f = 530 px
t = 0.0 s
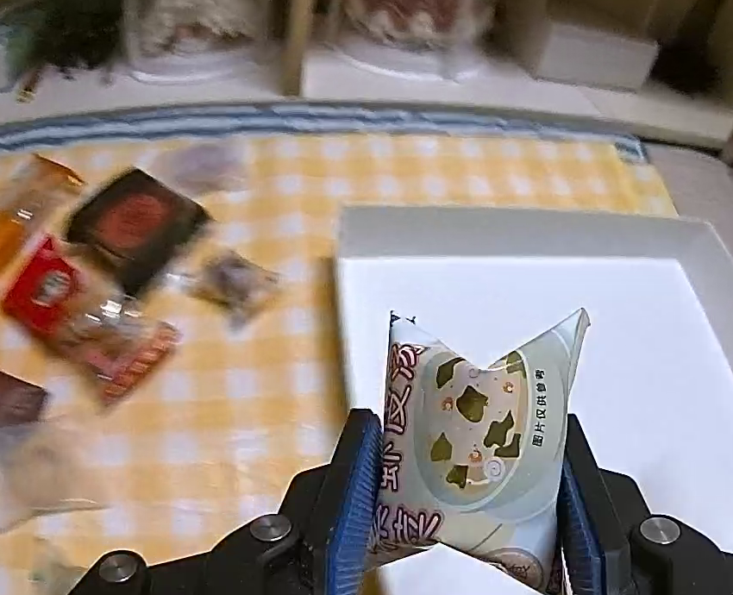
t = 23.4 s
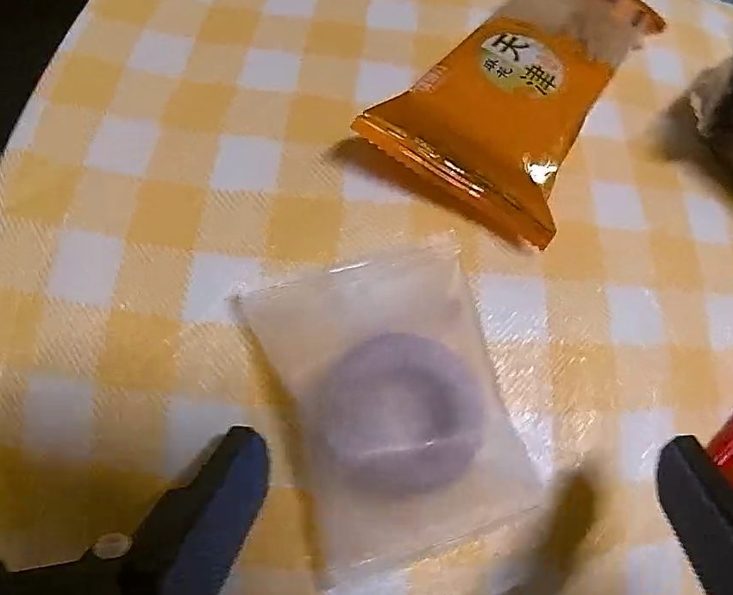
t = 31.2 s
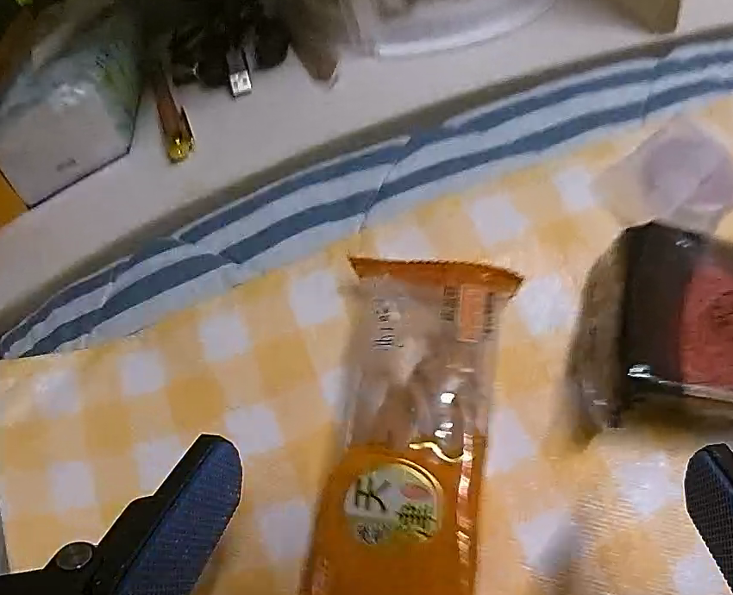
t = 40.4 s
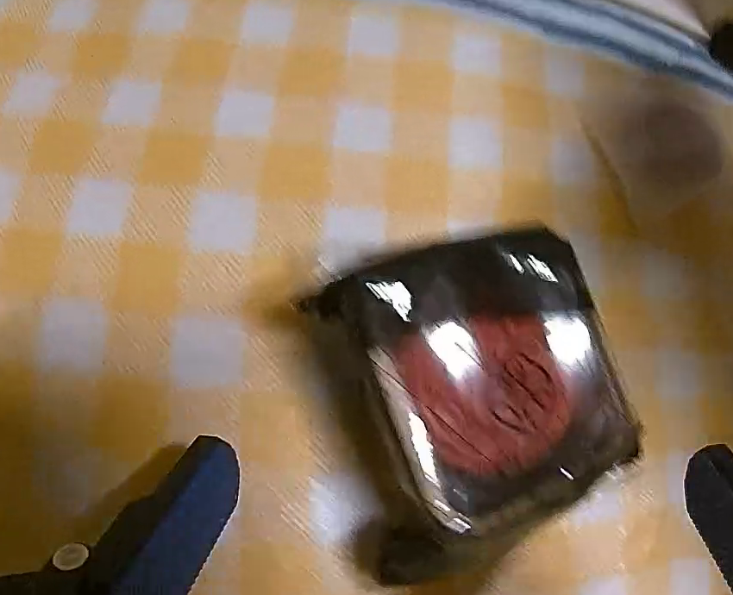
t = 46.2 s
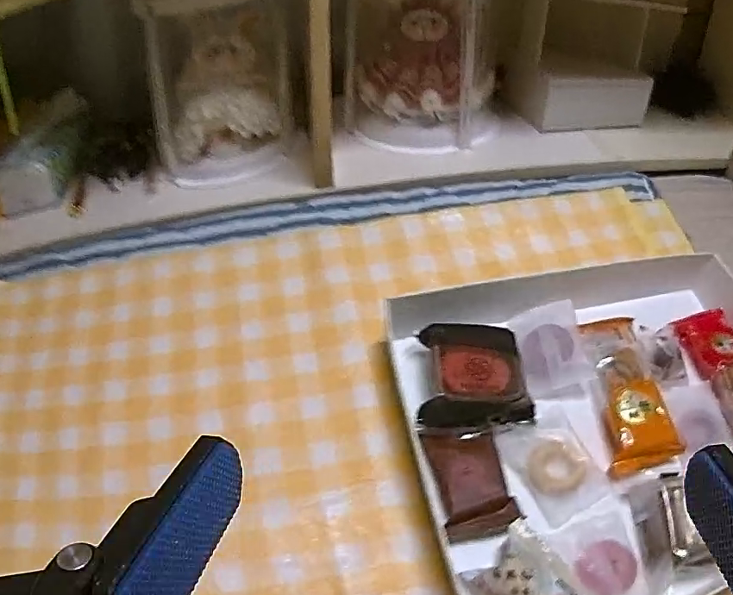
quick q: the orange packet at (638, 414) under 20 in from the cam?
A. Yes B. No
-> A. Yes
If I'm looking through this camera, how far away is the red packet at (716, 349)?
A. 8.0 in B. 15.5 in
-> B. 15.5 in
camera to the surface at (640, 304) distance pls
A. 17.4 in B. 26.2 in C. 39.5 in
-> A. 17.4 in
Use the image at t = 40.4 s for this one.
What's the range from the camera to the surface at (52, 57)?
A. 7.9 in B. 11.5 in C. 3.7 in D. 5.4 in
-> D. 5.4 in
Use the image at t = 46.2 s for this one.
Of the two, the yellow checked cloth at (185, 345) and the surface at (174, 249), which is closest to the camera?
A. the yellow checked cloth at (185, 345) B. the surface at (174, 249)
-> A. the yellow checked cloth at (185, 345)
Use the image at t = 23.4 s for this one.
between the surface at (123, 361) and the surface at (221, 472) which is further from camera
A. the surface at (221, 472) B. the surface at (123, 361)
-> B. the surface at (123, 361)
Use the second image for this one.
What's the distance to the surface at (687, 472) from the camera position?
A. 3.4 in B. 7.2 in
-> A. 3.4 in
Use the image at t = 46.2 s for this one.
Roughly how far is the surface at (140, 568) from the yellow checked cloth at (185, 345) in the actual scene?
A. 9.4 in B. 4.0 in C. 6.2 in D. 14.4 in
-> D. 14.4 in
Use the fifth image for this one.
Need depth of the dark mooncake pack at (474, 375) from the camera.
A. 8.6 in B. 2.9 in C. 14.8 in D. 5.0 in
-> C. 14.8 in
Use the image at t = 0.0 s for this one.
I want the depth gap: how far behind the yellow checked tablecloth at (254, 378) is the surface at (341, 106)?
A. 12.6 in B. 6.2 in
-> B. 6.2 in
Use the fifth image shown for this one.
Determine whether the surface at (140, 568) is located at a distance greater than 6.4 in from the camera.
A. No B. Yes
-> A. No
